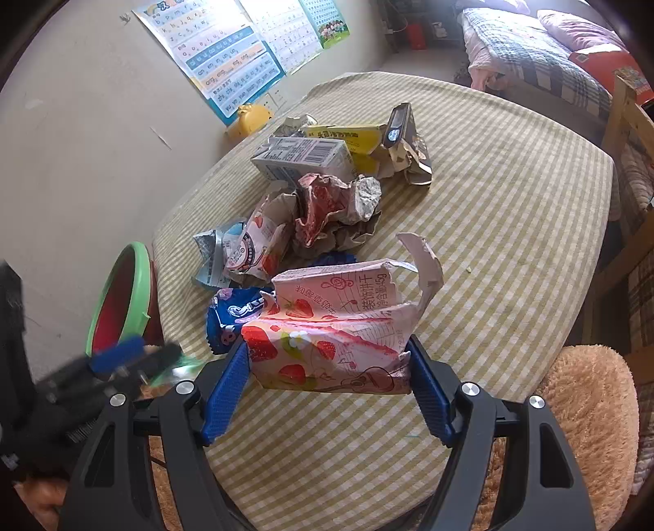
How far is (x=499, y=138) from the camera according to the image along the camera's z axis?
0.200 metres

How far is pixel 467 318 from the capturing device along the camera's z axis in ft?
0.480

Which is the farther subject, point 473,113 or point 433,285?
point 473,113

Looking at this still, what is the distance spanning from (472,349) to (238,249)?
194 millimetres

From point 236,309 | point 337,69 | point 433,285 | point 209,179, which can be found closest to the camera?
point 433,285

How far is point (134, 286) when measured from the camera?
10.64 inches

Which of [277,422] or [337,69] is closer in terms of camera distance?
[277,422]

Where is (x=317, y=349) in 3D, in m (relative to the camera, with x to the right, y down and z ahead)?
(-0.004, 0.031, 0.101)

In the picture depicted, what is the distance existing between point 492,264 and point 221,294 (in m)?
0.186

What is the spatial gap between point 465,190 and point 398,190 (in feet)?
0.205

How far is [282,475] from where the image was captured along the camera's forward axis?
139 mm

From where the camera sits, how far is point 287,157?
0.218m

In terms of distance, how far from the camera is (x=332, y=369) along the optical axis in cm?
10.1

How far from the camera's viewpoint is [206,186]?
0.375 metres

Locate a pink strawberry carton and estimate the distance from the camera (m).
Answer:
(331, 327), 0.107 m

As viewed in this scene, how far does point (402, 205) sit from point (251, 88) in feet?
2.745

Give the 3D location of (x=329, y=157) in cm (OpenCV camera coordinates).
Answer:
(0.2, -9.9, 19.4)

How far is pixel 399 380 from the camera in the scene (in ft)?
0.318
